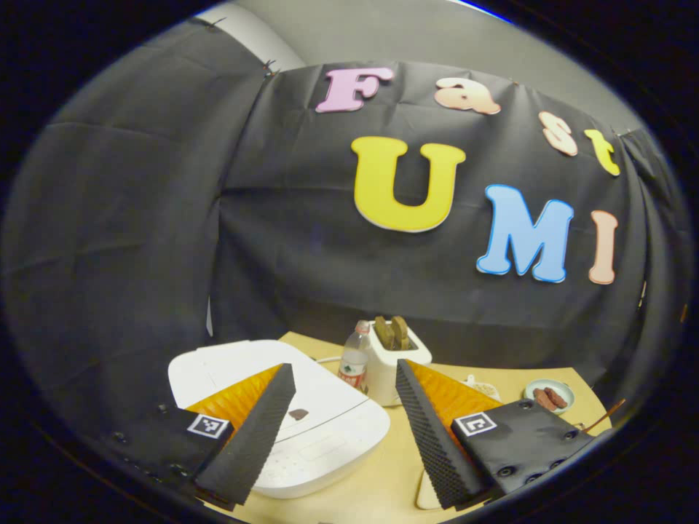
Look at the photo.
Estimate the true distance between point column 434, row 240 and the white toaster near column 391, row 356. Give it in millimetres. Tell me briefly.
About 405mm apart.
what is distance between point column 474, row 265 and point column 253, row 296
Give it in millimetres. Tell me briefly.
approx 754mm
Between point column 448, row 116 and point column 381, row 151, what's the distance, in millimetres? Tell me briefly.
My estimate is 301mm.
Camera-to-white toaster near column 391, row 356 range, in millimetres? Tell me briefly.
Approximately 438mm.
